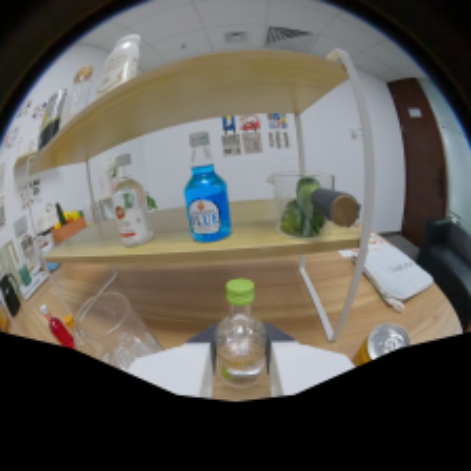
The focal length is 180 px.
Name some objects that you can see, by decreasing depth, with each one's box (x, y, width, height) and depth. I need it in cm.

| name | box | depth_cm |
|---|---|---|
| white label glass bottle | [114, 166, 39, 80] | 16.1 |
| blue liquid bottle | [185, 132, 46, 110] | 14.9 |
| green lime | [280, 200, 25, 36] | 14.7 |
| clear glass pitcher | [267, 170, 67, 70] | 14.3 |
| green lime | [311, 206, 15, 30] | 14.0 |
| clear glass cup | [74, 292, 88, 78] | 13.3 |
| wooden muddler | [311, 187, 49, 40] | 8.8 |

